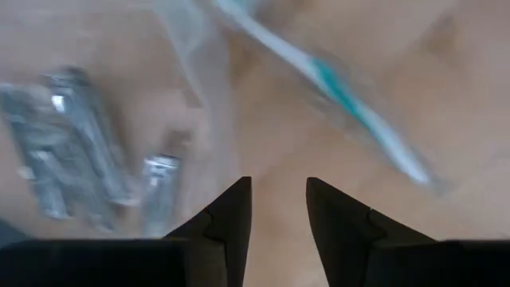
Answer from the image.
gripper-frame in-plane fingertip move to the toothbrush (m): right: 0.018 / up: 0.048
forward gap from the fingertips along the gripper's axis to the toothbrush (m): 0.038
